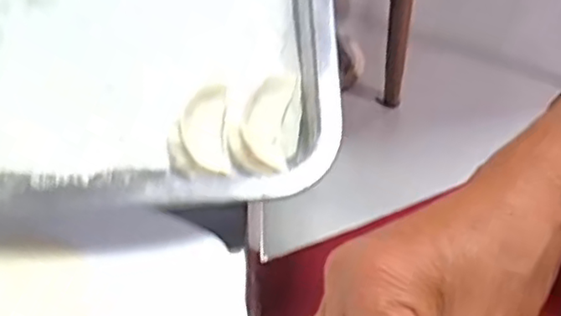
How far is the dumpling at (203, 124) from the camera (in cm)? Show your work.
Opposite edges: (206, 85), (206, 175)
Real size ≈ 5.0 cm
Size in the image = 175 - 85 = 90 px
Focal length ≈ 640 px
Distance from the camera = focal length * real size / size in the image = 640 * 5.0 / 90 = 35.6 cm
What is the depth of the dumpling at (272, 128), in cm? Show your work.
Opposite edges: (273, 75), (268, 173)
Real size ≈ 5.4 cm
Size in the image = sqrt((273 - 268)^2 + (173 - 75)^2) = 98 px
Distance from the camera = focal length * real size / size in the image = 640 * 5.4 / 98 = 35.3 cm
